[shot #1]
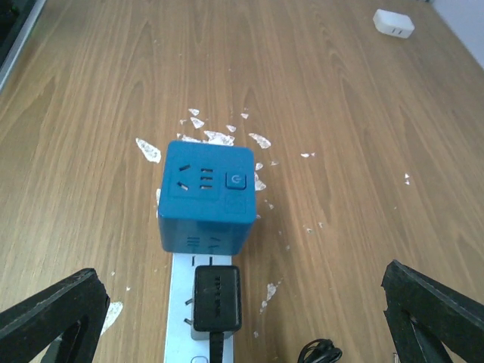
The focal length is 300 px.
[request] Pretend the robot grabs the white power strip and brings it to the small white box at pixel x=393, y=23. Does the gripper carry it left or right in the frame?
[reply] right
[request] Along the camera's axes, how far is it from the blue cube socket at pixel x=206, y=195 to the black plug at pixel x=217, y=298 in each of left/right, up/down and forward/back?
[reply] 0.3 inches to the right, 2.2 inches down and 0.9 inches back
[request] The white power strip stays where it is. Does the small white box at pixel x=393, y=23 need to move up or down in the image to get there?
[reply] down
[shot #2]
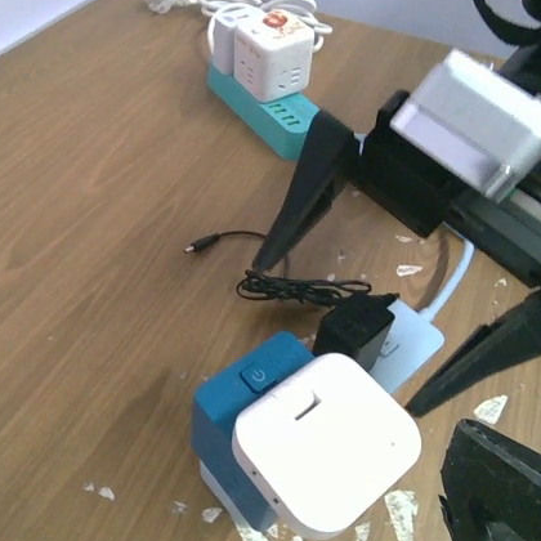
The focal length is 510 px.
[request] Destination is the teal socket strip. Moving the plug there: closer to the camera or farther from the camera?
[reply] farther
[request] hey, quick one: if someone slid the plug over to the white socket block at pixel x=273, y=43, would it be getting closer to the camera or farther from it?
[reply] farther
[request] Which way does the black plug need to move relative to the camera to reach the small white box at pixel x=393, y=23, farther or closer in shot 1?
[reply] farther
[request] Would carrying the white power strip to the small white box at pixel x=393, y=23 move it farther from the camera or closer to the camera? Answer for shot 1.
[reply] farther
